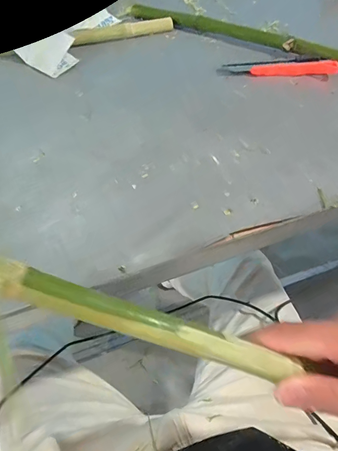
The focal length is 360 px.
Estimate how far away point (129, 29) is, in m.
0.558
